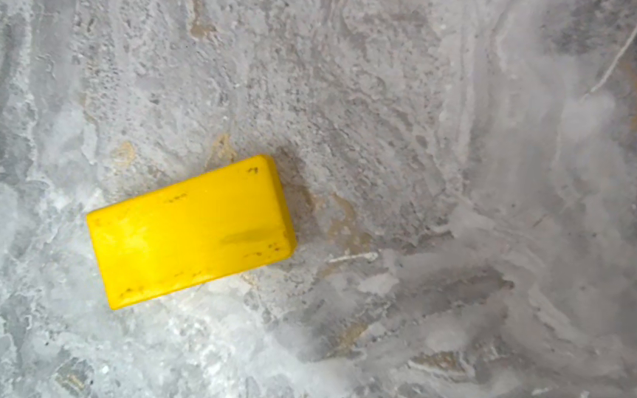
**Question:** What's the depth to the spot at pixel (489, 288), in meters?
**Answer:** It's roughly 0.153m from the lens.

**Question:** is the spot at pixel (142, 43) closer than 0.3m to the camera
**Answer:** yes

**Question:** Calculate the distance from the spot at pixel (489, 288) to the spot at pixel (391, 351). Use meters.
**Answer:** Approximately 0.035m.

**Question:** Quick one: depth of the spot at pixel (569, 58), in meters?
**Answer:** About 0.146m from the camera.

